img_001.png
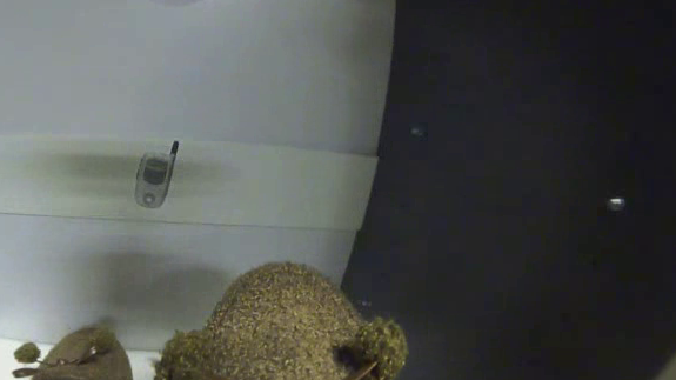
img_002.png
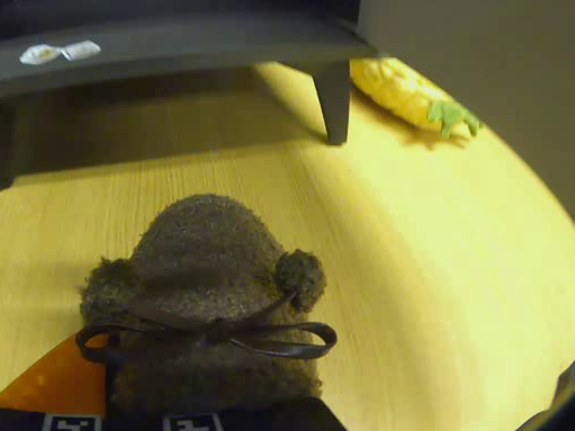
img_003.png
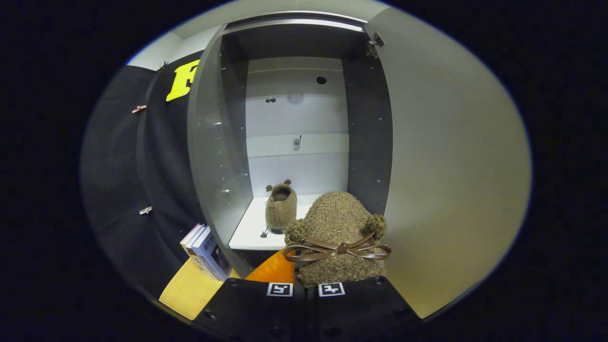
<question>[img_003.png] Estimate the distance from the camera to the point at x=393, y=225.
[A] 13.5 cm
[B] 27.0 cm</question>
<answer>B</answer>
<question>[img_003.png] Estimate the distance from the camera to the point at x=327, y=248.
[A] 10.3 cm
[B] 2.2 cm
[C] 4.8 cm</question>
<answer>A</answer>
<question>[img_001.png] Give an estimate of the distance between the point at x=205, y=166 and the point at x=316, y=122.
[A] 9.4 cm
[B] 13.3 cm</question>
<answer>A</answer>
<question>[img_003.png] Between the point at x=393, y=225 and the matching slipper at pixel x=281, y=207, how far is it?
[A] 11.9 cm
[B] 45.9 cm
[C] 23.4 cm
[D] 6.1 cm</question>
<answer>C</answer>
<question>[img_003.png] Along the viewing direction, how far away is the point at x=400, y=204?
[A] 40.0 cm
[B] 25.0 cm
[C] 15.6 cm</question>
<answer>B</answer>
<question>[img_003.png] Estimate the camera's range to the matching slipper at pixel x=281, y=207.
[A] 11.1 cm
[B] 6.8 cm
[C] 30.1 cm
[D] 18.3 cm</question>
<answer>C</answer>
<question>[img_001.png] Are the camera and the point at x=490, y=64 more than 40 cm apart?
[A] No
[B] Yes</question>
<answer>A</answer>
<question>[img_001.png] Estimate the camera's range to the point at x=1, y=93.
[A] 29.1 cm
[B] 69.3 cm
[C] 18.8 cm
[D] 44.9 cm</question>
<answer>C</answer>
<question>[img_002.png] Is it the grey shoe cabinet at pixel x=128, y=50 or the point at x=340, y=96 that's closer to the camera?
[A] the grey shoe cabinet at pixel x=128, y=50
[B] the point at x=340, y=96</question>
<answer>A</answer>
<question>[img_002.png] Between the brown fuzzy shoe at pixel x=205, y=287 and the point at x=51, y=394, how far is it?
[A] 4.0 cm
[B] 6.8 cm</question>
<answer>B</answer>
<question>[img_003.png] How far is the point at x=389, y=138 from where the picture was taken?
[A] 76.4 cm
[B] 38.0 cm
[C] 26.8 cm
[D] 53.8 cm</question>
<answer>C</answer>
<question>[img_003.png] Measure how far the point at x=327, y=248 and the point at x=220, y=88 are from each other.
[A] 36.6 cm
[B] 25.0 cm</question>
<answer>A</answer>
